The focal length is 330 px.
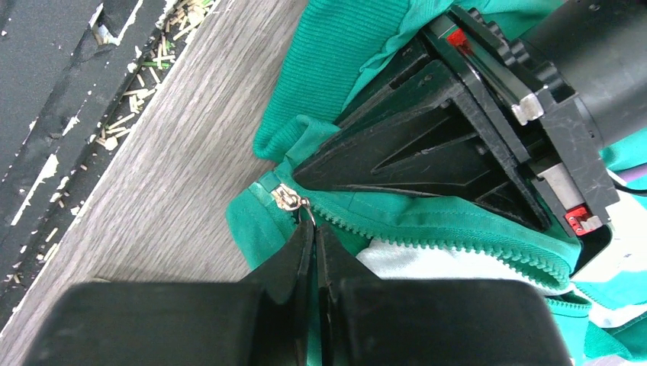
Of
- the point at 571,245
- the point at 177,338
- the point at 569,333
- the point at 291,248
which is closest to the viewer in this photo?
the point at 177,338

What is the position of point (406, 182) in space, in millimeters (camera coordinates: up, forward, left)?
(2, 150, -39)

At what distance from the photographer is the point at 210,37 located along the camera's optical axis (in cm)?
13.4

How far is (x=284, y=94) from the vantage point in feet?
0.480

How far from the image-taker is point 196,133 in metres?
0.151

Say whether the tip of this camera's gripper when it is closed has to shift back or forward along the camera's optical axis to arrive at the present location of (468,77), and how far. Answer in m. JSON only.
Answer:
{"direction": "back", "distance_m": 0.042}

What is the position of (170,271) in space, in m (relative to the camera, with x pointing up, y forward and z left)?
(-0.047, 0.184, 0.083)

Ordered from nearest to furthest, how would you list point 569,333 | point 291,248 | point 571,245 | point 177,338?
point 177,338 → point 291,248 → point 571,245 → point 569,333

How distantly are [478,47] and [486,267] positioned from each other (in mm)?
102

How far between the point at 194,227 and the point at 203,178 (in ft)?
0.098

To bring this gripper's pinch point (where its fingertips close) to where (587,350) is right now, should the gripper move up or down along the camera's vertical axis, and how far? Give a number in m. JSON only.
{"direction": "down", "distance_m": 0.131}

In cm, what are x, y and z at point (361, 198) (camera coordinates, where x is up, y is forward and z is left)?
(-0.5, 15.5, -1.9)

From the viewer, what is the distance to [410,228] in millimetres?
146

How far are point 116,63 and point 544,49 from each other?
0.532 feet

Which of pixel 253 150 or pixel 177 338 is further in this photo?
pixel 253 150

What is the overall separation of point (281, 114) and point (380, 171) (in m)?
0.052

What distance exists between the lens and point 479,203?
0.490 ft

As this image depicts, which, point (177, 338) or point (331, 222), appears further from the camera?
point (331, 222)

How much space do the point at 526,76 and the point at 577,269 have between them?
129mm

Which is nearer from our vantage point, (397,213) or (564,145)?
(564,145)

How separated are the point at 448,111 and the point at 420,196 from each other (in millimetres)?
45

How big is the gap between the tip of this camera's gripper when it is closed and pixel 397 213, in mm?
40

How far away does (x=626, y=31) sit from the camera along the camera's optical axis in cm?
10.6

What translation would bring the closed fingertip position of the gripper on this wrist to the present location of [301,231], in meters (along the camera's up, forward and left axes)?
(0.001, -0.025, 0.004)

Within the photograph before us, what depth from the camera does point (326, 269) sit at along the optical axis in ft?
0.291

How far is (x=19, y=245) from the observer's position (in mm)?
153

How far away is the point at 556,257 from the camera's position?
0.140 metres
